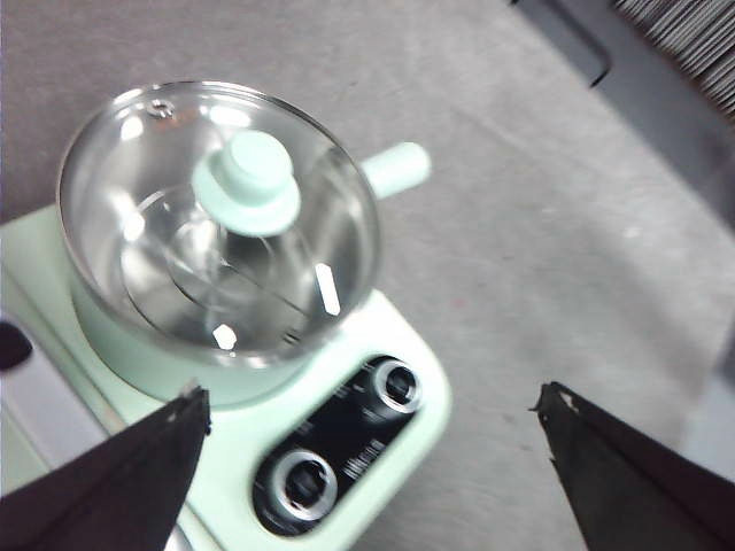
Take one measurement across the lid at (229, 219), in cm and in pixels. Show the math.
Physical size ≈ 15.7 cm
Edges: (59, 183), (378, 251)
Size in the image = √((378 − 59)² + (251 − 183)²) = 326 px
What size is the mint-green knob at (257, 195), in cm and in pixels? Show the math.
Physical size ≈ 4.5 cm
Edges: (221, 150), (285, 229)
Size in the image = √((285 − 221)² + (229 − 150)²) = 102 px
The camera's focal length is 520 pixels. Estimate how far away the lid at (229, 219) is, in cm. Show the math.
Depth = focal length × physical size ÷ size in the image = 520 × 15.7 ÷ 326 = 25.0 cm
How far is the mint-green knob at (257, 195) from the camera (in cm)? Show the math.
Depth = focal length × physical size ÷ size in the image = 520 × 4.5 ÷ 102 = 22.9 cm
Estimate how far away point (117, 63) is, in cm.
44.2
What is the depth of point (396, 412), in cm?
32.8
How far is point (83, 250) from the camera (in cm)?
22.5
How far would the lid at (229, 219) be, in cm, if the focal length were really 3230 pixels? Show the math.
Depth = focal length × physical size ÷ size in the image = 3230 × 15.7 ÷ 326 = 155.6 cm
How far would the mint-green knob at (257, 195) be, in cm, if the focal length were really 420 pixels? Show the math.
Depth = focal length × physical size ÷ size in the image = 420 × 4.5 ÷ 102 = 18.5 cm
